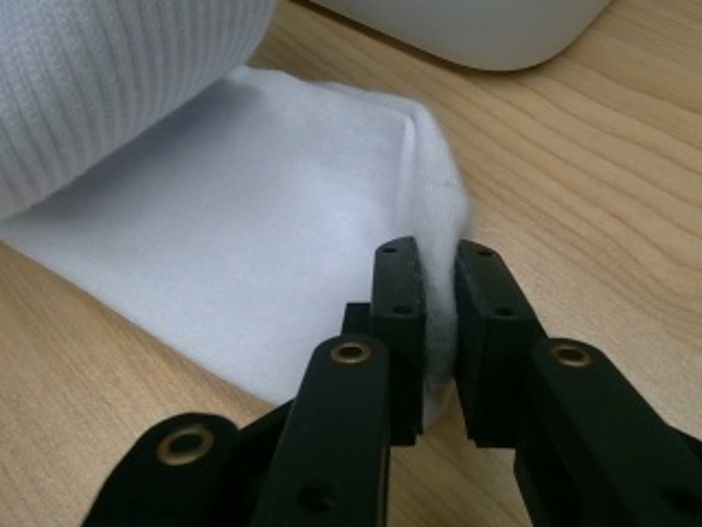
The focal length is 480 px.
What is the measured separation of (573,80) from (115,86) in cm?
13.1

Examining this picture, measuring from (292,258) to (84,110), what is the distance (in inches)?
1.93

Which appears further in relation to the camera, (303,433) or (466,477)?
(466,477)

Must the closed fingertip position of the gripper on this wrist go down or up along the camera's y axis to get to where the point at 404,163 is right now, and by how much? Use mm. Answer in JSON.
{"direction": "up", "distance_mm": 32}

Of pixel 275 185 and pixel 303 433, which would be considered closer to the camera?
pixel 303 433

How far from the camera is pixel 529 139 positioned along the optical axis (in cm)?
13.9

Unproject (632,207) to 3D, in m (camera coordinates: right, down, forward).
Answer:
(0.077, -0.015, 0.123)

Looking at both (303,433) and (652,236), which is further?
(652,236)

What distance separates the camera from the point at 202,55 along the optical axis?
4.68 inches

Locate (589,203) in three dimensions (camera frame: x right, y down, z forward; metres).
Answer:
(0.066, -0.017, 0.126)

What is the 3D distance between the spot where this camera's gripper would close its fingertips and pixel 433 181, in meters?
0.026

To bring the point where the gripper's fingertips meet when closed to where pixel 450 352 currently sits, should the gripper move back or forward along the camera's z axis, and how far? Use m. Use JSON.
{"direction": "back", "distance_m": 0.026}

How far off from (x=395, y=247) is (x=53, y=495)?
92 mm

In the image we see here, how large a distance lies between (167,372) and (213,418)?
0.197 ft

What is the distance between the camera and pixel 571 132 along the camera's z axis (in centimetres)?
13.8

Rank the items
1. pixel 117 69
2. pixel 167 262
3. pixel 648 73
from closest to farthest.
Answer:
pixel 117 69
pixel 167 262
pixel 648 73

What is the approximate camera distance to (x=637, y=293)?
0.112m

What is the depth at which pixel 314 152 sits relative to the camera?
0.133 metres

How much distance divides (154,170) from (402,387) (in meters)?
0.099

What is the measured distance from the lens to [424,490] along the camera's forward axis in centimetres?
10.0

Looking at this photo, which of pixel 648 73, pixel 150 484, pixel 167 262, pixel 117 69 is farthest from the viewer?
pixel 648 73

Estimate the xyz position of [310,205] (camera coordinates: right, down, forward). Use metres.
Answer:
(-0.010, -0.015, 0.121)

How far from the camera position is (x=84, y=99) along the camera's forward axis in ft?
0.305

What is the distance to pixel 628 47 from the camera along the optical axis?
152mm

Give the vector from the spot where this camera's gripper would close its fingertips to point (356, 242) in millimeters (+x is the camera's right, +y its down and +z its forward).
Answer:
(-18, -11, -1)

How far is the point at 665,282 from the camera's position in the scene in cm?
11.2

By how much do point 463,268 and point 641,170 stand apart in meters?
0.079
